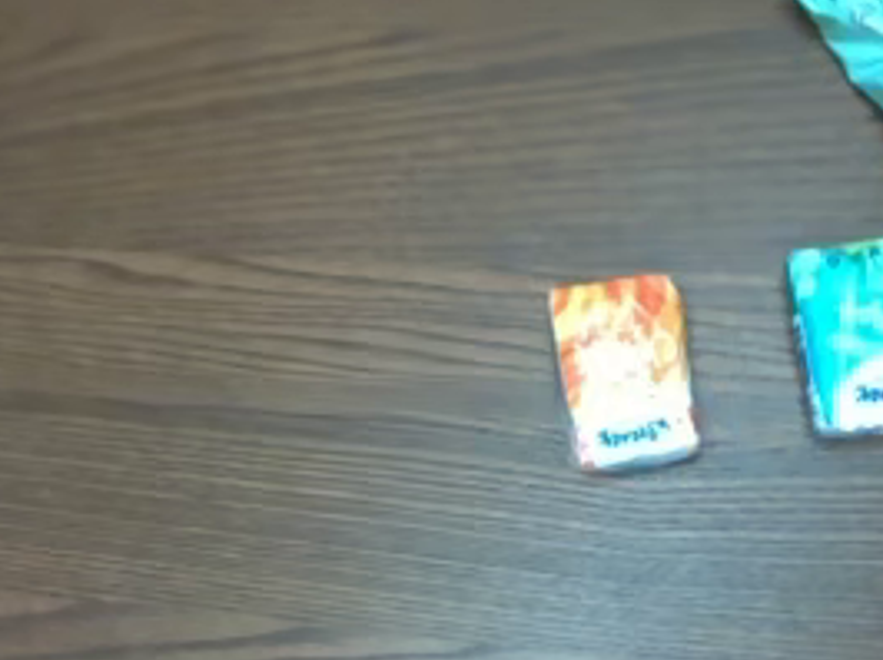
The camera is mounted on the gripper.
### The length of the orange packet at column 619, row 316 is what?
7.7 centimetres

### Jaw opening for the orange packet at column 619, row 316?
4.9 centimetres

